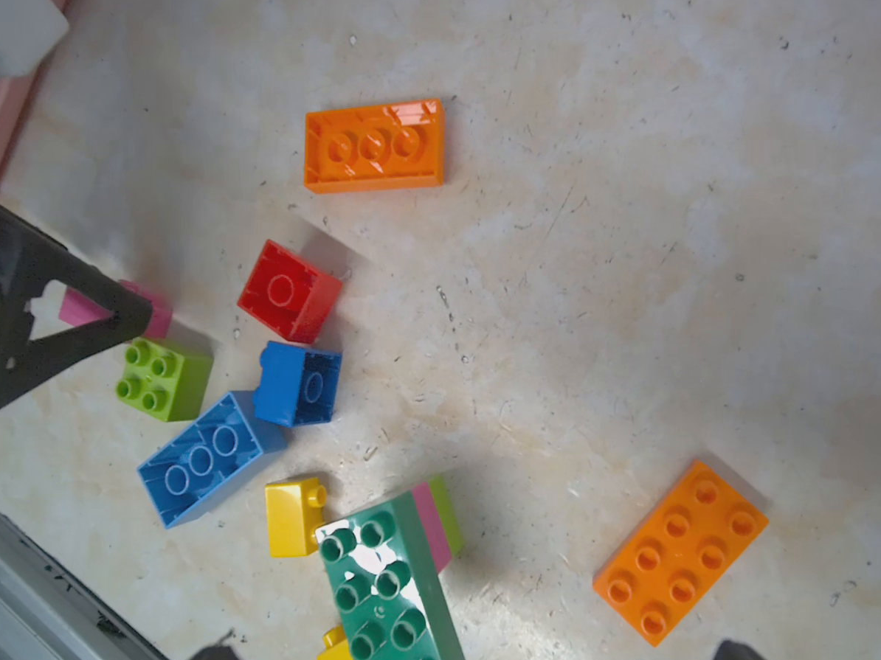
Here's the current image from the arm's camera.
Operator: Splitting the picture with one vertical line so the blue square brick located at x=297, y=388 and the studs-up orange long brick located at x=705, y=523 land on different sides, which side gets the studs-up orange long brick located at x=705, y=523: right or left?
Robot: right
Operator: If the arm must stay on the far side of the blue square brick located at x=297, y=388 from the studs-up orange long brick located at x=705, y=523, which side of the blue square brick located at x=297, y=388 should it be on, right or left?
Robot: left
Operator: Which border of the image, left or right, is farther from the yellow square brick located at x=292, y=498?
Robot: right
Operator: To set a cup down right next to the yellow square brick located at x=292, y=498, which side of the image should it go on, right or left?
Robot: left
